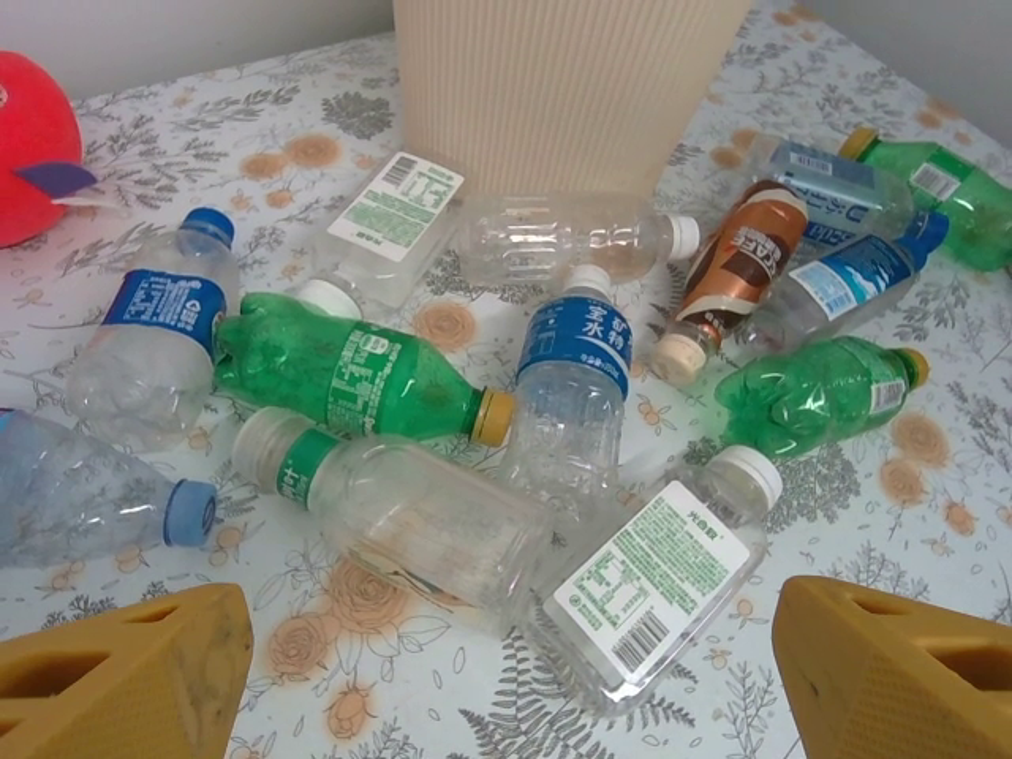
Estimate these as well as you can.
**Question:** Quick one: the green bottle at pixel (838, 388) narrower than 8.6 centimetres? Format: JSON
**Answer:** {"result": true}

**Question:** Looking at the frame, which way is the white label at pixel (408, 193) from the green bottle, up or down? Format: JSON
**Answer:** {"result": "up"}

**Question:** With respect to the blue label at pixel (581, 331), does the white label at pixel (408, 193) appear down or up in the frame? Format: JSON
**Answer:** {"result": "up"}

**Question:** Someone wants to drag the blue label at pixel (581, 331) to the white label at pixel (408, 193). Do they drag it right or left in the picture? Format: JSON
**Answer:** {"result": "left"}

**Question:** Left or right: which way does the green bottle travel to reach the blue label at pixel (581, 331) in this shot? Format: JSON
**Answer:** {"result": "left"}

